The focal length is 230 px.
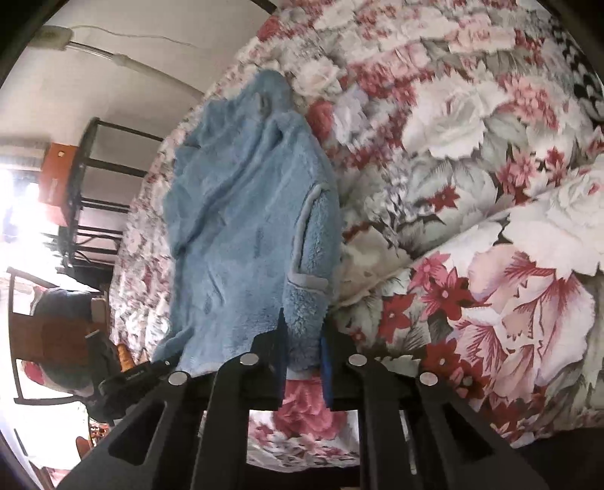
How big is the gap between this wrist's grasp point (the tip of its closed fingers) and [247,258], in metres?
0.120

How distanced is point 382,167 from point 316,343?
0.136 metres

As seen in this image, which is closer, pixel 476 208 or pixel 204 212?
pixel 476 208

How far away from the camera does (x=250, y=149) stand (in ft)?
0.832

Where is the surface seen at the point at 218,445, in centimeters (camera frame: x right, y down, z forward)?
(-2.1, 4.8, 4.1)

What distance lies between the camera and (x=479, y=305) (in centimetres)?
7.1

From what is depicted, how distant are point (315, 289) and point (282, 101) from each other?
23.7 cm

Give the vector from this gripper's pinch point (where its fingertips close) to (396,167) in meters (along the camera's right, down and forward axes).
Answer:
(0.070, -0.104, 0.029)

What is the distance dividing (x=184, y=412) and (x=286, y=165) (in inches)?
8.11

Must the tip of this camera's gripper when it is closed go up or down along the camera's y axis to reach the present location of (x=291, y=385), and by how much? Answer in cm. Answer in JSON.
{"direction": "down", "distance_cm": 4.5}

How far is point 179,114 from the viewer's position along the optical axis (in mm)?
747

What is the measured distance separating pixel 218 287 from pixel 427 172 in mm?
243

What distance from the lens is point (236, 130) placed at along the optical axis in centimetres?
28.8

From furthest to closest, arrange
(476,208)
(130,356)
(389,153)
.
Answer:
1. (130,356)
2. (389,153)
3. (476,208)

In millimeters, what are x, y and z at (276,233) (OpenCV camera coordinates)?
(-23, -20, 199)

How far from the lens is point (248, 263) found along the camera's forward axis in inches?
8.81

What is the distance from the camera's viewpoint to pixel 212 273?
0.906ft

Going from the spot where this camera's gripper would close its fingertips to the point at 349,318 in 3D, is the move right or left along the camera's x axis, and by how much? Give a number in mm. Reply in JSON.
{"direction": "right", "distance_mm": 24}

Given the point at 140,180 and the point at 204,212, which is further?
the point at 140,180

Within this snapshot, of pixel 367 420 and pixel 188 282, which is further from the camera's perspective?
pixel 188 282

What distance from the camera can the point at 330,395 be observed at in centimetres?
6.9

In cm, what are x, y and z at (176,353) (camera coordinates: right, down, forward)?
(-18.1, 13.8, 27.4)

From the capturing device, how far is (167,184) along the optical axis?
47.8cm

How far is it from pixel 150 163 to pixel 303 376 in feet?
3.901

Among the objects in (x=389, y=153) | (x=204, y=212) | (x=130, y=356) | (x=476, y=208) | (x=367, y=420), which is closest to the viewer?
(x=367, y=420)

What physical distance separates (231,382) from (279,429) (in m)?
0.094

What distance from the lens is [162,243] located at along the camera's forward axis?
486mm
